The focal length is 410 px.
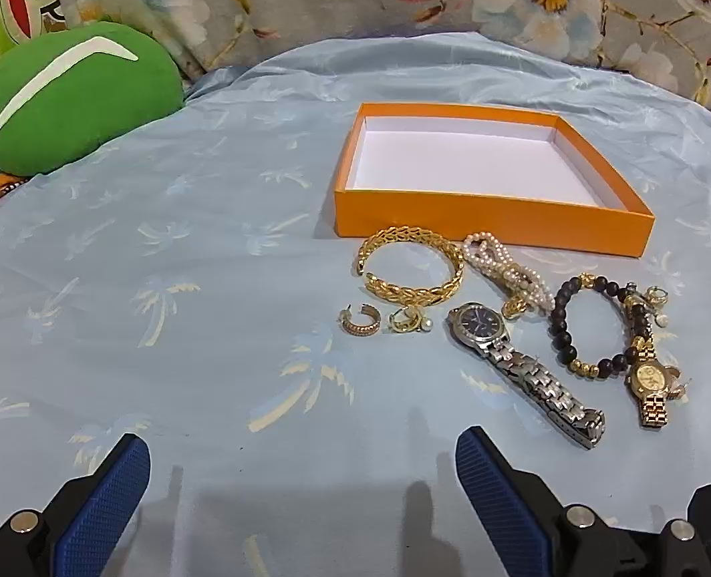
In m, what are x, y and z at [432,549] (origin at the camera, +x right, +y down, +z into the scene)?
(0.027, 0.082, 0.111)

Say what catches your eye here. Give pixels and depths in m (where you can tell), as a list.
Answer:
- gold bangle [410,275]
- green cushion [73,98]: 0.436 m
- empty orange box [494,222]: 0.229 m
- gold watch [651,389]
- silver watch [527,375]: 0.156 m
- black bead bracelet [594,328]

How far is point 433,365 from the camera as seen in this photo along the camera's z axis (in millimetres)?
171

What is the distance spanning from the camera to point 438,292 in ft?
0.657

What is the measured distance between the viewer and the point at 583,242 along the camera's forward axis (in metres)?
0.227

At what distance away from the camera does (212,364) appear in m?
0.175

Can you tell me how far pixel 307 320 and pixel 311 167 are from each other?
0.621 ft

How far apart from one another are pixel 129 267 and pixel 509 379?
23.3cm

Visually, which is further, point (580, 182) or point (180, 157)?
point (180, 157)

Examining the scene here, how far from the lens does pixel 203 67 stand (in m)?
0.598

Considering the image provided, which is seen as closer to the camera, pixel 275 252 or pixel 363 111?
pixel 275 252

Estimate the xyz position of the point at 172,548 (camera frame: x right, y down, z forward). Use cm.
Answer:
(-6.0, 8.9, 11.0)

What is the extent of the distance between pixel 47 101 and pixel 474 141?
553 mm

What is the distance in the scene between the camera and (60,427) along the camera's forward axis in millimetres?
146

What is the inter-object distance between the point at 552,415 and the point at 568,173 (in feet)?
0.835

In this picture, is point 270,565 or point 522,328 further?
point 522,328

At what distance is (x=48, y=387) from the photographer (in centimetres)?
16.4

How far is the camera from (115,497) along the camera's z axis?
8.0 cm
